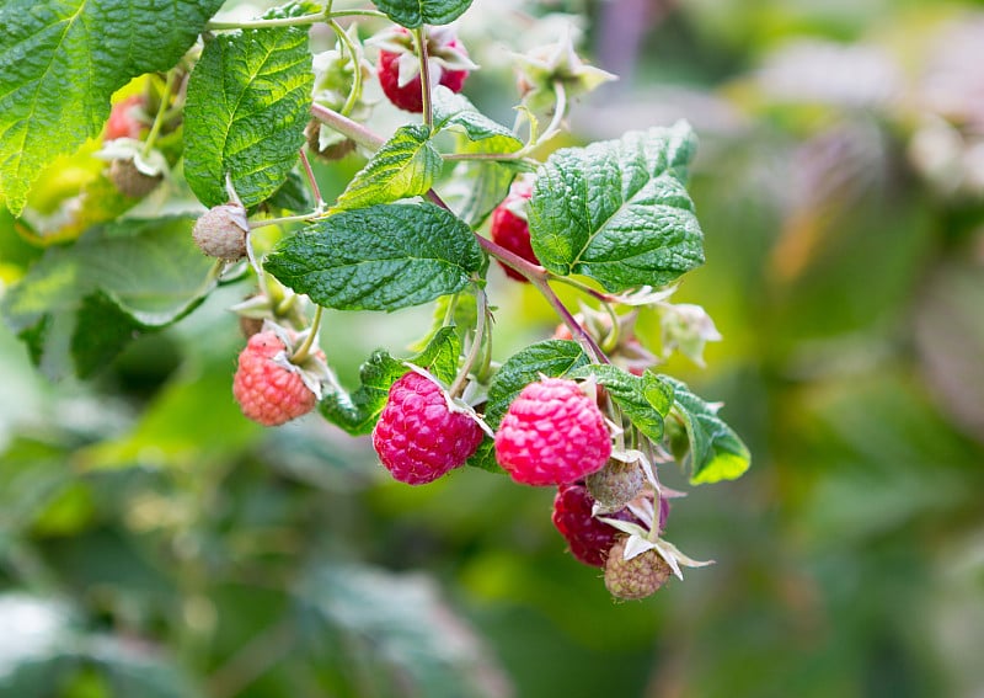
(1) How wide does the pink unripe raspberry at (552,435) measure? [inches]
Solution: Best guess: 0.7 in.
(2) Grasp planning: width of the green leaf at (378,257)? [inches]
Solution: Close to 0.7 in.
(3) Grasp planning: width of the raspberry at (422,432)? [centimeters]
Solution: Around 1.8 cm, I'd say.
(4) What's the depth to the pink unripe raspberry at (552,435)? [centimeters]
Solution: 27.3 cm.
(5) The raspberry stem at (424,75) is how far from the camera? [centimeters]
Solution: Approximately 29.9 cm.
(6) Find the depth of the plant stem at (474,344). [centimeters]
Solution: Approximately 30.0 cm.
